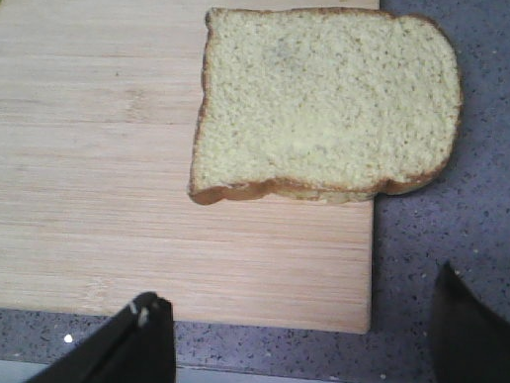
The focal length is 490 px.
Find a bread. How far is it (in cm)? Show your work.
Position in the image: (332, 103)
Endpoints: (202, 105), (460, 105)
Size in pixels = 460 − 202 = 258 px
True size ≈ 13.9 cm
Depth = focal length × true size / size in pixels = 490 × 13.9 / 258 = 26.4 cm
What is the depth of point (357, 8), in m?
0.303
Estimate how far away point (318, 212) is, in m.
0.265
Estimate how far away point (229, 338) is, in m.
0.264
